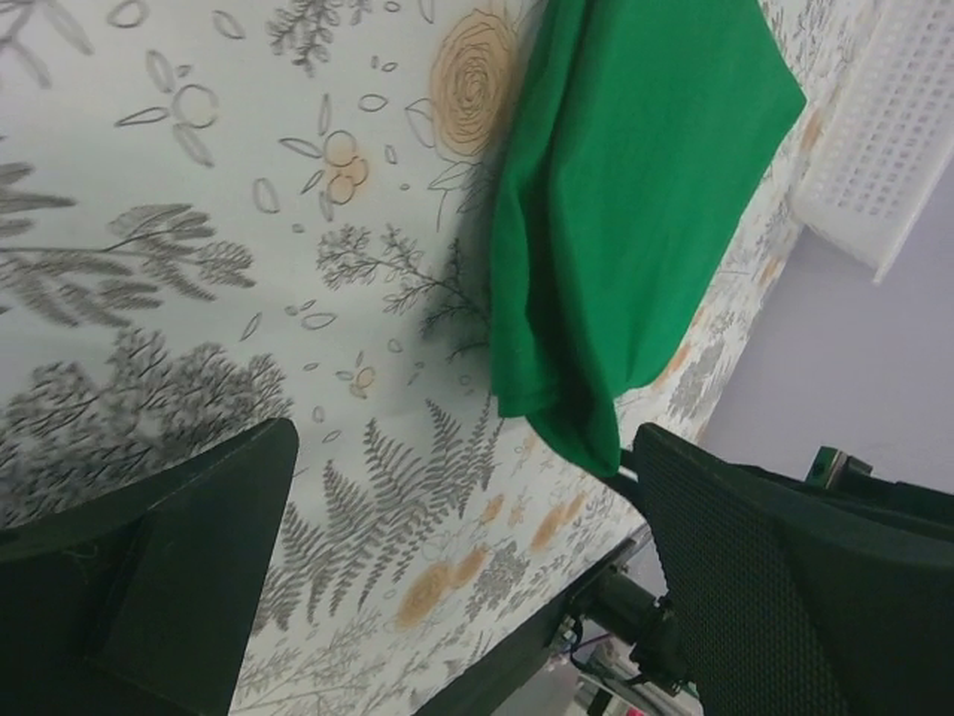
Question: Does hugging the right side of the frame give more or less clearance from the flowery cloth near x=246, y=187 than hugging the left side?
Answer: more

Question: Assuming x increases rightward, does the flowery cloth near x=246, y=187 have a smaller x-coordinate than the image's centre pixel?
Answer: yes

